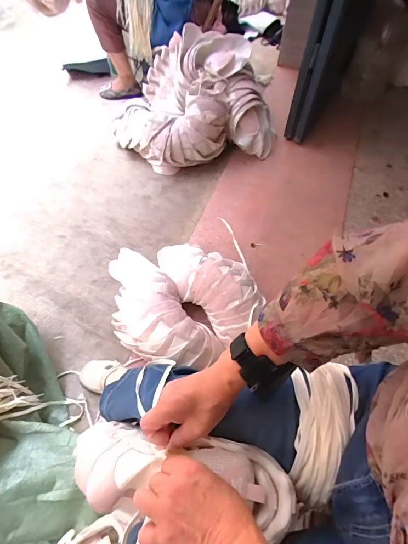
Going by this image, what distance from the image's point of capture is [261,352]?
341mm

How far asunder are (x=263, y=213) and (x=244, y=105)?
468mm

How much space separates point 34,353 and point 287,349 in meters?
0.773

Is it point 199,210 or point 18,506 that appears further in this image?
point 199,210

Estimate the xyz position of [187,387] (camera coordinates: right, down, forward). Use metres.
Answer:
(-0.019, 0.131, 0.358)

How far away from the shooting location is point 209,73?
1267 millimetres

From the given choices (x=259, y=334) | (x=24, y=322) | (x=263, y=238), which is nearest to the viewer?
(x=259, y=334)

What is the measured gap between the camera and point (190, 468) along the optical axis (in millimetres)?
310

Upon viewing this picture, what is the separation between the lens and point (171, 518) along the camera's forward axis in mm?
289

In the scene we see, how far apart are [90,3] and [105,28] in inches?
3.84

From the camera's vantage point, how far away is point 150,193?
132.6 centimetres

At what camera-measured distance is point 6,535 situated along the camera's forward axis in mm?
607

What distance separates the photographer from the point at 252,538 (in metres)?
0.267

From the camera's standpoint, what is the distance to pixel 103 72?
187.7 centimetres

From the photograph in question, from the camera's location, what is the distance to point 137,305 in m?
0.836

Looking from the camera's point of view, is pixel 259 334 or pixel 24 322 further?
pixel 24 322

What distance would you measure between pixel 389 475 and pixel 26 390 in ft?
2.613

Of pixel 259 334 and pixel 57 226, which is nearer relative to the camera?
pixel 259 334

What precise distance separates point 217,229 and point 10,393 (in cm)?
80.1

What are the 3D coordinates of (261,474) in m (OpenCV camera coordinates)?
(0.070, 0.245, 0.383)

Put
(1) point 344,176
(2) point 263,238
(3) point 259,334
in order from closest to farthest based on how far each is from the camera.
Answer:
1. (3) point 259,334
2. (2) point 263,238
3. (1) point 344,176

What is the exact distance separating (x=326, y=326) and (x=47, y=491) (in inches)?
27.34

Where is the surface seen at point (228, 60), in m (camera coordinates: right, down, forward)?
(0.102, -0.868, 1.293)
